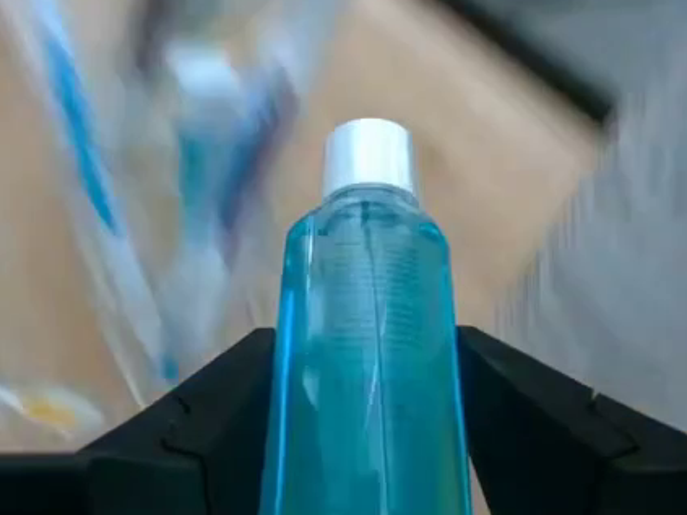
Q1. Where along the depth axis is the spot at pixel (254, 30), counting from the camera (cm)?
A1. 38.7 cm.

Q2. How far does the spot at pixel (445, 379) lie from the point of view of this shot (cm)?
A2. 8.5 cm.

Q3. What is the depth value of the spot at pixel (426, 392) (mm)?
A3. 81 mm.

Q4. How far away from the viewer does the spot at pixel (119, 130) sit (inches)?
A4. 11.7 in.

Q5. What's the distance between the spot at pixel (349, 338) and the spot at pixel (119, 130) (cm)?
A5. 26.6 cm.

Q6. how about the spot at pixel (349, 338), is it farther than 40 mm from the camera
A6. Yes.

